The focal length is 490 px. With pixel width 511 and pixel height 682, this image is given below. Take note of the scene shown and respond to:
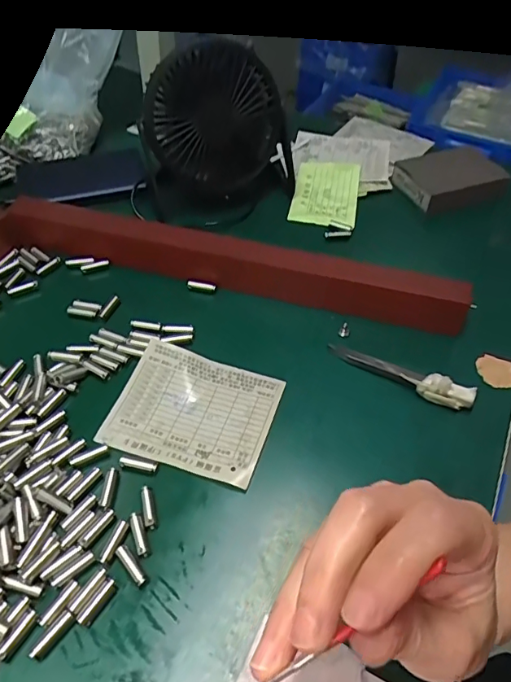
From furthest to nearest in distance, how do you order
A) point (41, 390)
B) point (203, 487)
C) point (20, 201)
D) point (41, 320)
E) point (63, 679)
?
1. point (20, 201)
2. point (41, 320)
3. point (41, 390)
4. point (203, 487)
5. point (63, 679)

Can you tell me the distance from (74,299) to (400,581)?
34.6 cm

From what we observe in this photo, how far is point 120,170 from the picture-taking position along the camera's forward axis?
0.605m

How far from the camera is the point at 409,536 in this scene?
0.477ft

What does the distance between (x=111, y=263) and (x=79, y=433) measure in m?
0.172

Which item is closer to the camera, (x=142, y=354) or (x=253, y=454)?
(x=253, y=454)

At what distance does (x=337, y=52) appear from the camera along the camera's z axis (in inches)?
70.70

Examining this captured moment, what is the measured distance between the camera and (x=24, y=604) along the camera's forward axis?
26.2 cm

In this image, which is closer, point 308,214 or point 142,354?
point 142,354

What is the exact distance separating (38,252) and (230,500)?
291 mm

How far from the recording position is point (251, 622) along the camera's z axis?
0.264 meters

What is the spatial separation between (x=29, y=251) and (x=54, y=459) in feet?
0.718

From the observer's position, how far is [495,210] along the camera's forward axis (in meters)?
0.497

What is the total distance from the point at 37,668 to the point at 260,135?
1.480ft

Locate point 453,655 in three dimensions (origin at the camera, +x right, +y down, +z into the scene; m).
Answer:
(0.065, 0.103, 0.161)

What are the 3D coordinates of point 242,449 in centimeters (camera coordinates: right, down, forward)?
(-0.9, 7.2, 32.6)

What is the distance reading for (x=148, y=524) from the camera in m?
0.292

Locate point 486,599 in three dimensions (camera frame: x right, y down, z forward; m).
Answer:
(0.082, 0.091, 0.175)

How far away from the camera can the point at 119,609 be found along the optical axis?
0.868 feet

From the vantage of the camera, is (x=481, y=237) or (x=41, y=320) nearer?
(x=41, y=320)

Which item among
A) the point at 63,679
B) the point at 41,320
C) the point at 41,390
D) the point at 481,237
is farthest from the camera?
the point at 481,237

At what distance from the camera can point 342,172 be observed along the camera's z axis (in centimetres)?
53.7

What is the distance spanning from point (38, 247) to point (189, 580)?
32.2cm
